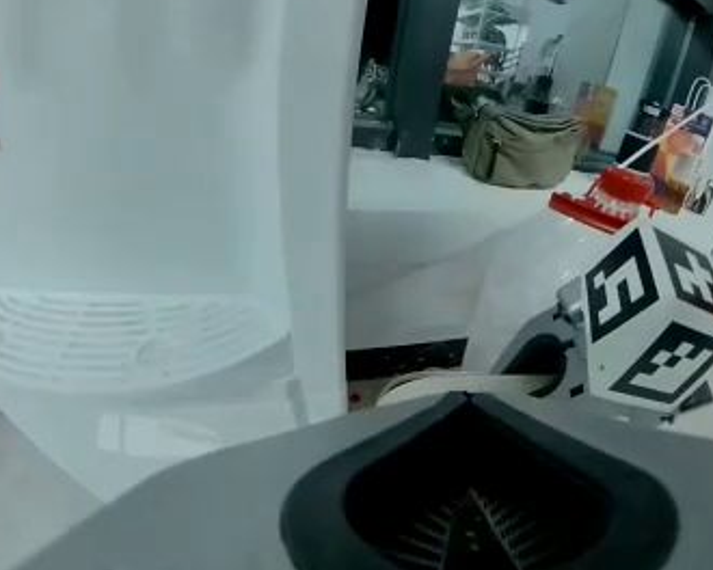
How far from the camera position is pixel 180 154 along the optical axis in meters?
0.137

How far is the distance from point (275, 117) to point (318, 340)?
109 mm

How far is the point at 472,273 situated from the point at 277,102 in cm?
49.0

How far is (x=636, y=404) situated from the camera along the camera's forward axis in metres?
0.133

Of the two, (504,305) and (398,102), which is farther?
(398,102)

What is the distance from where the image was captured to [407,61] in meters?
0.541

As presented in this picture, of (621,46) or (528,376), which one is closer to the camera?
(528,376)

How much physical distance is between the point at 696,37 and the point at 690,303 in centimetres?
123.9

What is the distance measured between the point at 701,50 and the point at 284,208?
1308 mm

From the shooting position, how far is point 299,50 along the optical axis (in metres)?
0.096

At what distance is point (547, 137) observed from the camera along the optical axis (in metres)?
0.494

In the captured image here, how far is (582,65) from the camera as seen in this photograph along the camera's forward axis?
0.735 metres

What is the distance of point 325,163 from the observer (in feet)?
0.392

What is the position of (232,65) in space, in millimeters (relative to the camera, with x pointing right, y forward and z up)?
(-54, 114, 82)

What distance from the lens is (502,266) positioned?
42.5 centimetres

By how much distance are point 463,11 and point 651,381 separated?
0.925 meters

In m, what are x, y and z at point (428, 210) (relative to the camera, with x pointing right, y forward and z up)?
(0.106, 0.474, 0.112)

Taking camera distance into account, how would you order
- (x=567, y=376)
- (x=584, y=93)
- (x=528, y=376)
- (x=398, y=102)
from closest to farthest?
1. (x=567, y=376)
2. (x=528, y=376)
3. (x=398, y=102)
4. (x=584, y=93)

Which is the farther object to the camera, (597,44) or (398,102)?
(597,44)

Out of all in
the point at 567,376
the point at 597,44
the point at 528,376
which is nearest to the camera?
the point at 567,376

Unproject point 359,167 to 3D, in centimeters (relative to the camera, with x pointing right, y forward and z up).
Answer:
(-0.1, 58.8, 21.6)

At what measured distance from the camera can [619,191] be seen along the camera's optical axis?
28.3 centimetres

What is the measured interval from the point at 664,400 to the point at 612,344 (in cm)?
5.4
